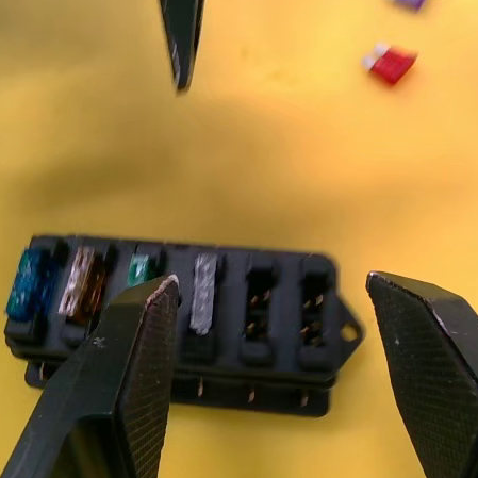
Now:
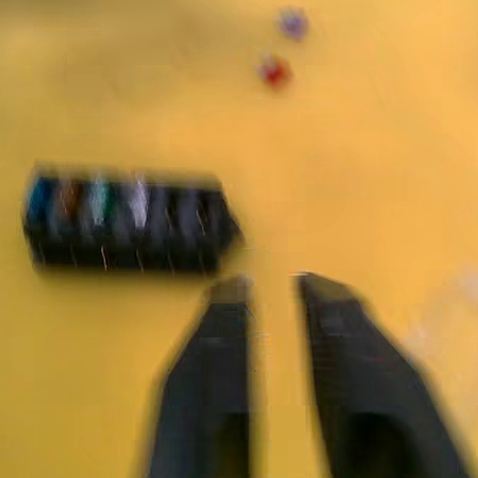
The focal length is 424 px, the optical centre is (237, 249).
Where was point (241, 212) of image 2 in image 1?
[355, 283]
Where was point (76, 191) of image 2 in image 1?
[90, 263]
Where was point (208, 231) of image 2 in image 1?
[319, 337]
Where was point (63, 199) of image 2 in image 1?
[69, 280]
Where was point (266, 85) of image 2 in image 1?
[378, 72]
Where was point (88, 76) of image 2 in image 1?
[114, 63]
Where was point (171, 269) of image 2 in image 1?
[250, 391]
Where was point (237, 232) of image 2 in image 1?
[356, 322]
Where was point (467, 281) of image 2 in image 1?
out of view
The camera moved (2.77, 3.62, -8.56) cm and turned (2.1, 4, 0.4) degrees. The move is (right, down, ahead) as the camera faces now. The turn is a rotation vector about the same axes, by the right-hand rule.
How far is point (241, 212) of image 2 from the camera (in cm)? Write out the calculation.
Match in image 1: (355, 283)
Lens distortion: small
With the camera's turn undone = (355, 283) rotated by (-2.1, -4, -0.4) degrees = (324, 297)
Disparity in y = 297 − 212 = 85 px
Pixels from centre = 297 − 249 = 48 px
Depth = (focal length × move down − pixels from centre × move ahead) ÷ disparity = (424 × 3.62 − 48 × (-8.56)) ÷ 85 = (1534.88 − (-410.88)) ÷ 85 = 1945.76 ÷ 85 = 22.9 cm
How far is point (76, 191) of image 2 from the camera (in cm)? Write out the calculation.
Match in image 1: (90, 263)
Lens distortion: small
With the camera's turn undone = (90, 263) rotated by (-2.1, -4, -0.4) degrees = (56, 280)
Disparity in y = 280 − 191 = 89 px
Pixels from centre = 280 − 249 = 31 px
Depth = (focal length × move down − pixels from centre × move ahead) ÷ disparity = (424 × 3.62 − 31 × (-8.56)) ÷ 89 = (1534.88 − (-265.36)) ÷ 89 = 1800.24 ÷ 89 = 20.2 cm
